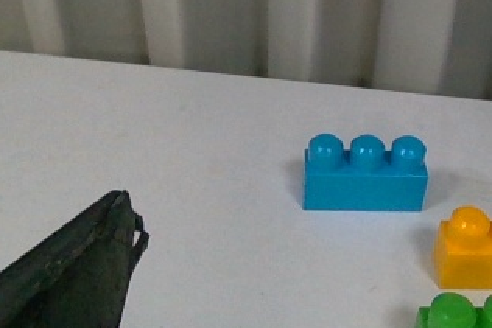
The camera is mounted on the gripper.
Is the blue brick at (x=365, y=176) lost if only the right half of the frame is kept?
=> no
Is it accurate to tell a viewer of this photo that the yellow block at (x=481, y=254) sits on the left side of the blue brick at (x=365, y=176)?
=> no
